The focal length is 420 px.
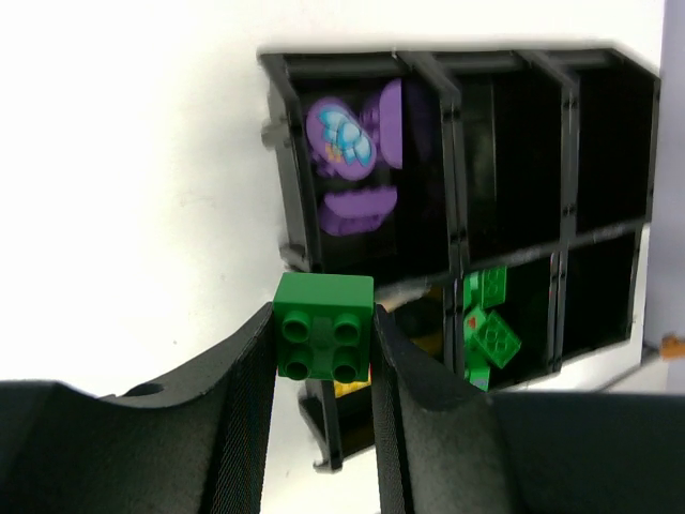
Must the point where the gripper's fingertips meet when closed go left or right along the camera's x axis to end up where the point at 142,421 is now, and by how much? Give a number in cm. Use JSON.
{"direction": "left", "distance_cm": 1.8}

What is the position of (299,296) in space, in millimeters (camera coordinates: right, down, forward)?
(-13, 11, 130)

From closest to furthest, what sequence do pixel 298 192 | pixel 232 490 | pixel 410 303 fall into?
pixel 232 490 → pixel 298 192 → pixel 410 303

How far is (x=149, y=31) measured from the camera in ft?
0.906

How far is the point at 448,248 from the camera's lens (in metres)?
0.315

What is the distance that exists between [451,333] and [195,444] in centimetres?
30.1

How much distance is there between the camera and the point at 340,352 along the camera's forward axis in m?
0.133

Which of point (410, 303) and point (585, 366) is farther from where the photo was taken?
point (585, 366)

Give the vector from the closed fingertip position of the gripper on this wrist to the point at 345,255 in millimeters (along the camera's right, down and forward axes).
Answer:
(10, -21, 220)

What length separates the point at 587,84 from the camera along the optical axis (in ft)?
1.402

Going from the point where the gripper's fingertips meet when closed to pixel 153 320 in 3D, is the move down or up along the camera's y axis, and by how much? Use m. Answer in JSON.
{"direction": "down", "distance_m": 0.029}

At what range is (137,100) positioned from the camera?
0.282 meters

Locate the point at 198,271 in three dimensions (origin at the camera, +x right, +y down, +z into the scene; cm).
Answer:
(-11.1, 0.9, 32.5)

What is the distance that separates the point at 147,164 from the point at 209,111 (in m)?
0.058

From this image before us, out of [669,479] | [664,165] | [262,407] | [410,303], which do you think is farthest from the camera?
[664,165]

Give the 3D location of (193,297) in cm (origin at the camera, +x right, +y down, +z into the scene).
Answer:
(-11.6, 2.9, 32.8)

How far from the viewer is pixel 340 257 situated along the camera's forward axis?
368 millimetres

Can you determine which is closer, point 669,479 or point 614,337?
point 669,479

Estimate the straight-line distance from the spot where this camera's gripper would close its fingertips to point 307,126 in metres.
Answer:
0.188

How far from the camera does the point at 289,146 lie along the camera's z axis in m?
0.261

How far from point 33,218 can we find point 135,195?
64mm

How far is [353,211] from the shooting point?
0.322m

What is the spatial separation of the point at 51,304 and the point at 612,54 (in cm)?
52.2

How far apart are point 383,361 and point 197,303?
266 mm

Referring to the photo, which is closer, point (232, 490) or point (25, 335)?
point (232, 490)

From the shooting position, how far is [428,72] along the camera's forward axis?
30.0 centimetres

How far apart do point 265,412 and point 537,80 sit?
13.93 inches
